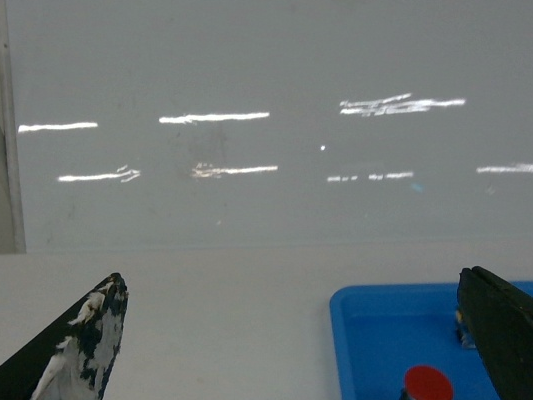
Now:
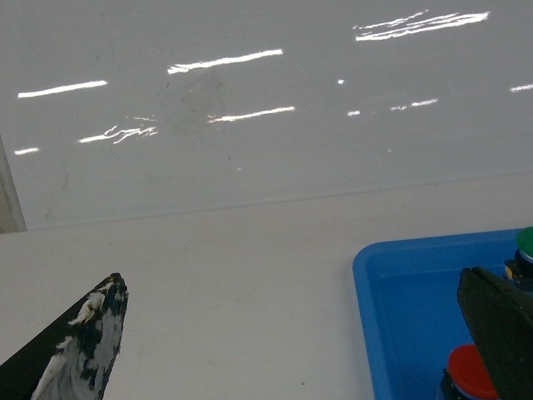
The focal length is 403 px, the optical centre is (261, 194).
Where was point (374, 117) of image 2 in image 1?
[353, 182]
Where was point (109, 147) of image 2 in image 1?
[117, 184]
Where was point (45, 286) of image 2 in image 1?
[43, 304]
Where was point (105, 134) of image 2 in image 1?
[116, 172]
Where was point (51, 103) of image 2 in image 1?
[71, 139]
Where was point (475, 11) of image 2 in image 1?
[440, 103]
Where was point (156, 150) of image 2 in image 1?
[160, 190]
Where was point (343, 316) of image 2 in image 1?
[319, 347]
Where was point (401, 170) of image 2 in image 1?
[375, 228]
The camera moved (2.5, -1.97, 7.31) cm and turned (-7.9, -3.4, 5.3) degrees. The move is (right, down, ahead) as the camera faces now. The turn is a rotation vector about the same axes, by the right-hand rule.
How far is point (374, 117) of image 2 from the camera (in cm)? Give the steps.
Same point in image 1: (353, 182)
Lens distortion: small
With the camera's turn undone = (353, 182) rotated by (7.9, 3.4, -5.3) degrees = (376, 115)
Parallax in x = 376 - 374 = 2 px, too small to triangulate
Depth by eye: about 55.6 cm
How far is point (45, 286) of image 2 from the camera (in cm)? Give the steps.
Same point in image 1: (43, 304)
Lens distortion: small
With the camera's turn undone = (43, 304) rotated by (7.9, 3.4, -5.3) degrees = (87, 261)
Parallax in x = 87 - 45 = 42 px
Pixels from centre = 87 - 261 = -174 px
Depth = (focal length * move right - pixels from centre * move ahead) / parallax = (403 * 2.5 - (-174) * 7.31) / 42 = (1007.5 - (-1271.94)) / 42 = 2279.44 / 42 = 54.3 cm
